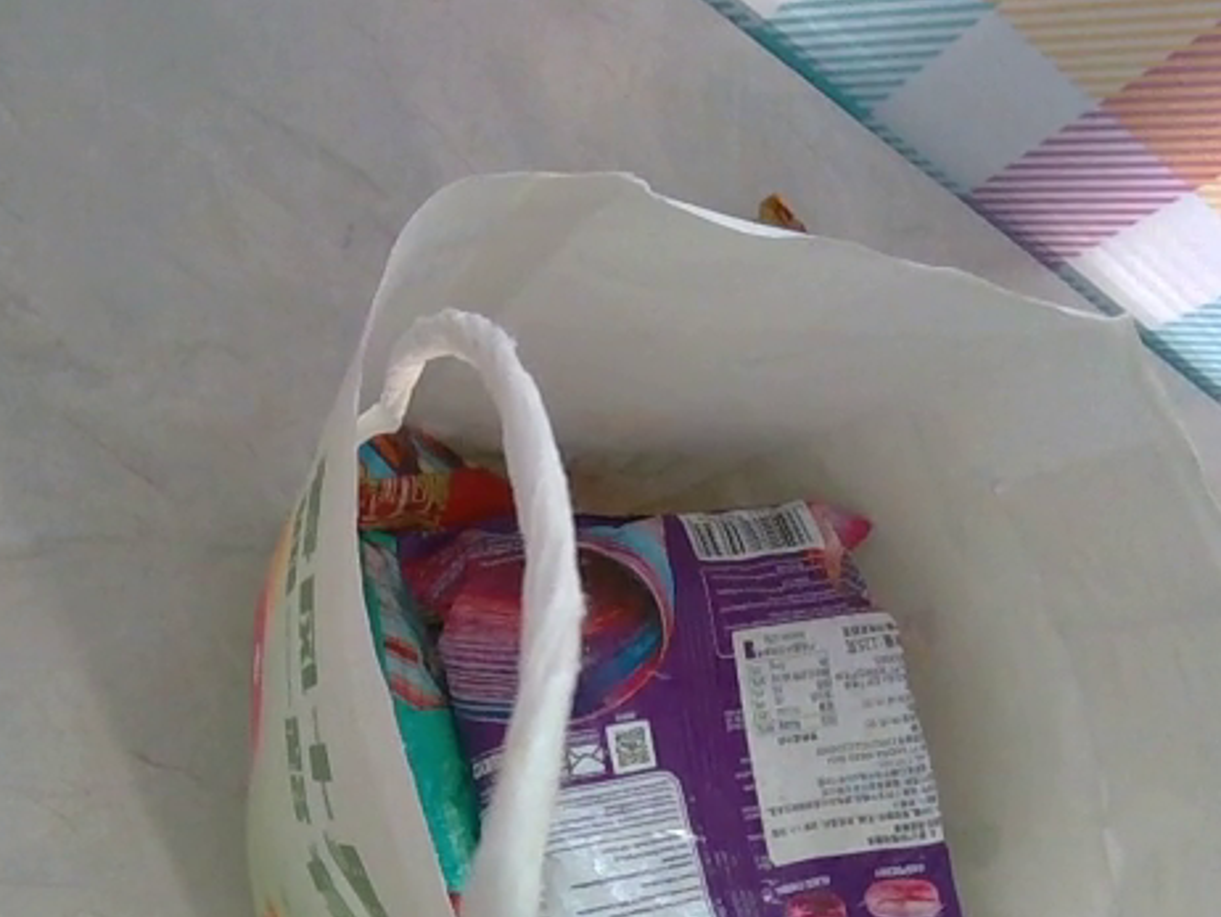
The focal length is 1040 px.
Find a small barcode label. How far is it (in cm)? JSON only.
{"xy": [751, 532], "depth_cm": 27.3}
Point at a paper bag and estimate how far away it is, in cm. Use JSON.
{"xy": [1103, 656], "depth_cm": 24.8}
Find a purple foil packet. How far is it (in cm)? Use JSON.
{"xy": [746, 849], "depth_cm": 25.3}
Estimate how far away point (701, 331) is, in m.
0.25
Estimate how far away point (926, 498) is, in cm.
27.6
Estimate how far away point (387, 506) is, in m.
0.28
